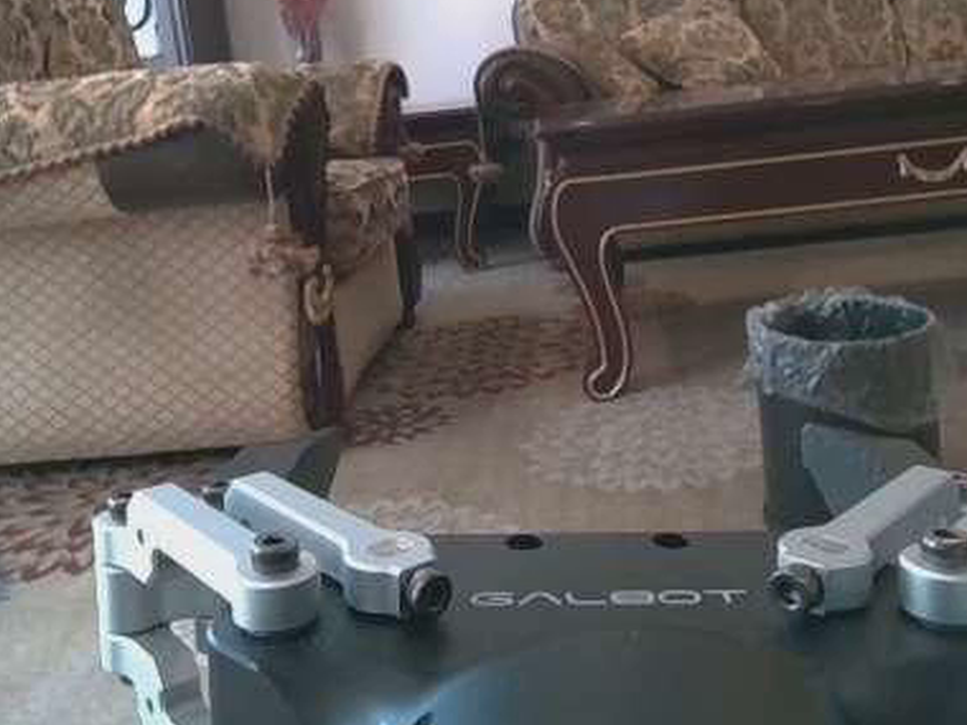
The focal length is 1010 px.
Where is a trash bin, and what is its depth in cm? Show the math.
Pixel: (843, 357)
Endpoints: (759, 415), (934, 393)
Apparent size = √((934 - 759)² + (415 - 393)²) = 176 px
Physical size ≈ 19.8 cm
Depth = focal length × physical size / apparent size = 1010 × 19.8 / 176 = 113.6 cm
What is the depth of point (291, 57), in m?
3.63
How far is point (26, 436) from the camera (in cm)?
164.8
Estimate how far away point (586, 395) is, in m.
1.85
